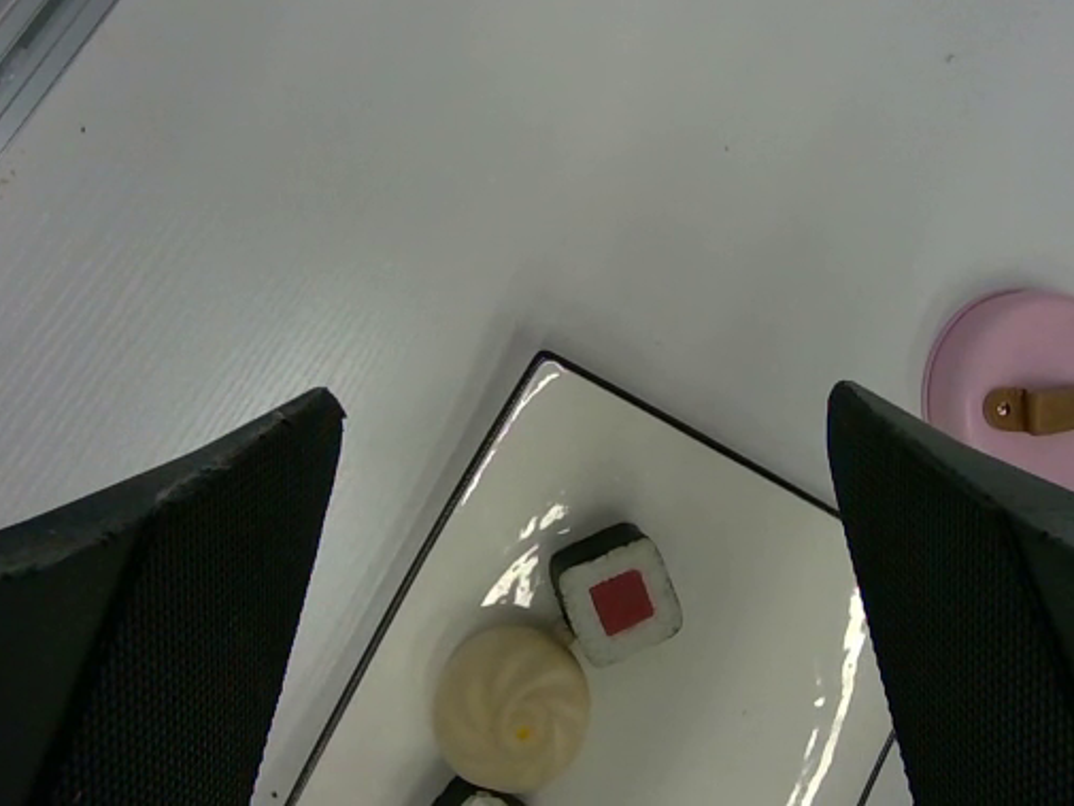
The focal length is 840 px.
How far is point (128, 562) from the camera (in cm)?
8.1
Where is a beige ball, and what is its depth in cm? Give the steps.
Pixel: (513, 698)
Edges: (439, 690), (586, 727)
Span in pixels = sqrt((586 - 439)**2 + (727 - 690)**2) = 152 px
True span ~ 5.6 cm
Depth = focal length * true span / span in pixels = 840 * 5.6 / 152 = 30.9 cm
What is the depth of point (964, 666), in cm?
9.4
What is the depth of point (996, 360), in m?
0.372
